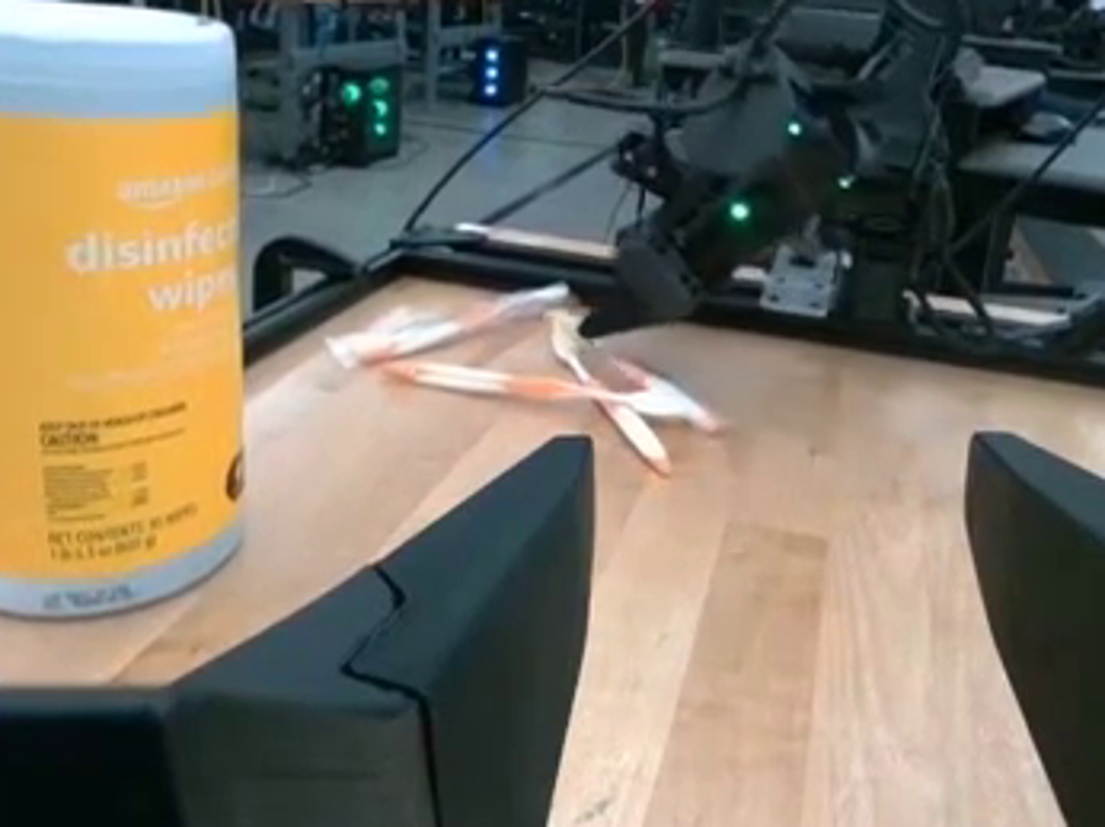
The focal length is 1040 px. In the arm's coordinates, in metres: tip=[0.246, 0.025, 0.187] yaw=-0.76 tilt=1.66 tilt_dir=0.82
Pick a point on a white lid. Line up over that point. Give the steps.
White lid: at (113, 52)
Going straight down, the gripper lands: below the picture
Error right in the picture ≈ -0.194 m
Error up in the picture ≈ 0.233 m
Picture right, in the arm's axes = (cos(yaw), sin(yaw)) = (cos(-0.76), sin(-0.76)) = (0.725, -0.689)
Picture up, in the arm's axes = (-sin(yaw), cos(yaw)) = (0.689, 0.725)
Move = error right · picture right + error up · picture up = -0.194 · (0.725, -0.689) + 0.233 · (0.689, 0.725) = (0.020, 0.303) m
Target = tip + move = (0.246, 0.025) + (0.020, 0.303) = (0.266, 0.328) m
Length of the move = √(0.020² + 0.303²) = 0.304 m
Lined up before the move (within 0.02 m)? 0.304 ≥ 0.02, so no
